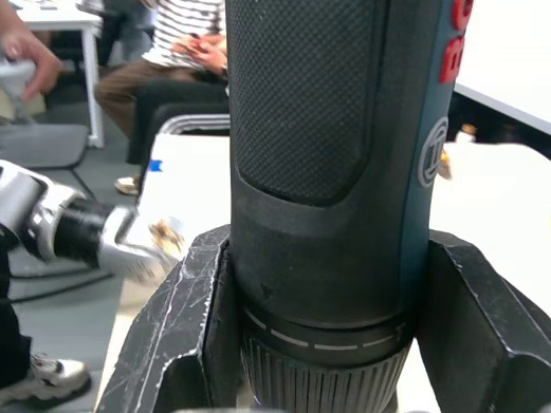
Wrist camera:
[request] Which of pixel (x=396, y=321) and pixel (x=31, y=227) is at the front, depth-wise?
[reply] Pixel (x=396, y=321).
[request] Roughly how far is pixel (x=396, y=321) from pixel (x=31, y=227) in the actual scene? Roughly is fine.
[reply] 14 inches.
[request] Looking at this photo, would you say pixel (x=547, y=209) is nearer to the camera than pixel (x=362, y=292)? Yes or no?
[reply] No.
[request] What's the camera's distance to pixel (x=264, y=220)? Roughly is fine.
[reply] 3 inches.
